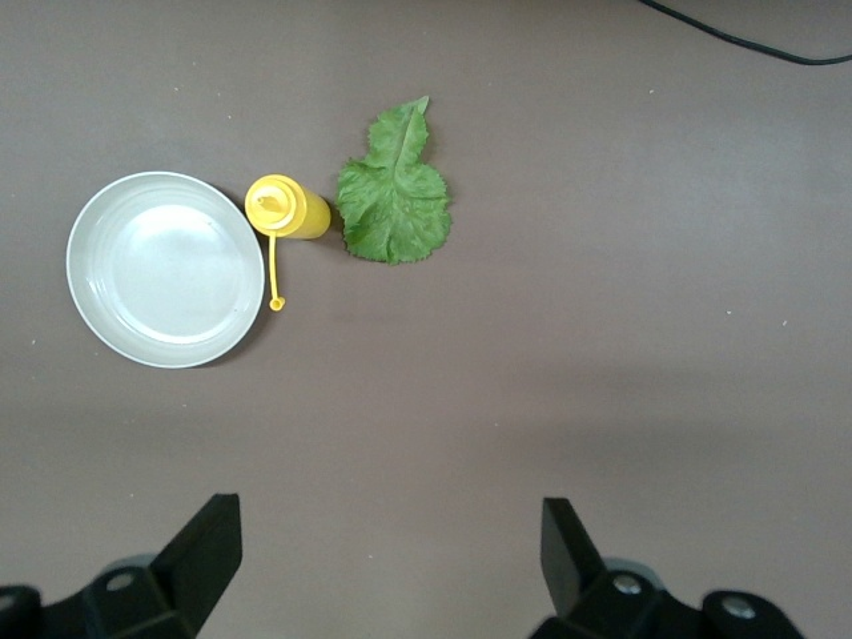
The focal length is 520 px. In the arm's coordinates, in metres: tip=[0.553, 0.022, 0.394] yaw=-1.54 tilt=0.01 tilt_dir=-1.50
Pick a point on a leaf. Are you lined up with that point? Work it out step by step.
Leaf: at (392, 196)
Spot straight below the gripper: (411, 334)
Error right in the picture: about -0.017 m
Error up in the picture: about 0.145 m
Picture right, in the arm's axes = (cos(yaw), sin(yaw)) = (cos(-1.54), sin(-1.54)) = (0.031, -1.000)
Picture up, in the arm's axes = (-sin(yaw), cos(yaw)) = (1.000, 0.031)
Move = error right * picture right + error up * picture up = -0.017 * (0.031, -1.000) + 0.145 * (1.000, 0.031) = (0.144, 0.021) m
Target = tip + move = (0.553, 0.022) + (0.144, 0.021) = (0.697, 0.043) m
Distance to move = sqrt(0.144^2 + 0.021^2) = 0.146 m
Lined up (within 0.02 m)? 0.146 >= 0.02, so no
